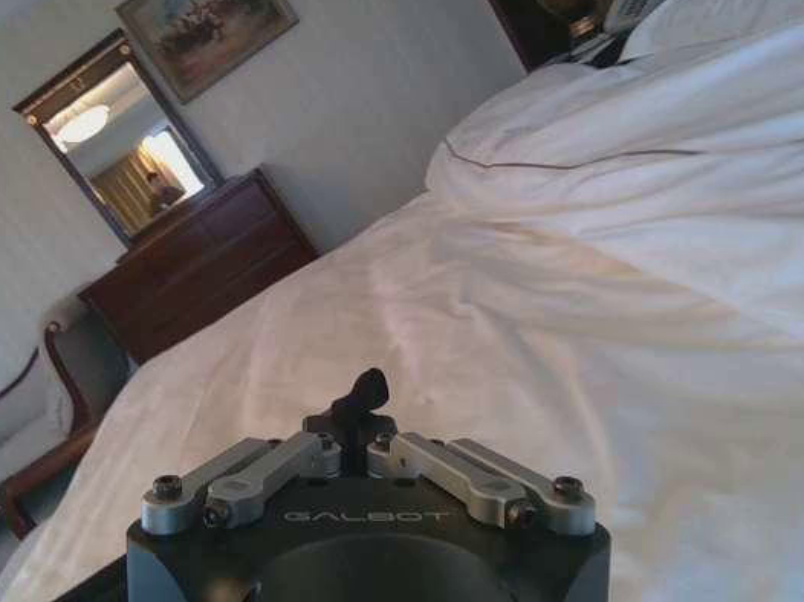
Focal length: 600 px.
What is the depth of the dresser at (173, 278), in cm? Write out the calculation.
Real size ≈ 111.9 cm
Opposite edges: (105, 321), (285, 209)
Apparent size = √((285 - 105)² + (321 - 209)²) = 212 px
Distance from the camera = focal length × real size / apparent size = 600 × 111.9 / 212 = 316.7 cm
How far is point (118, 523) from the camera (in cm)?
86.7
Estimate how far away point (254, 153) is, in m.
3.435
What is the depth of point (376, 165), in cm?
348.7
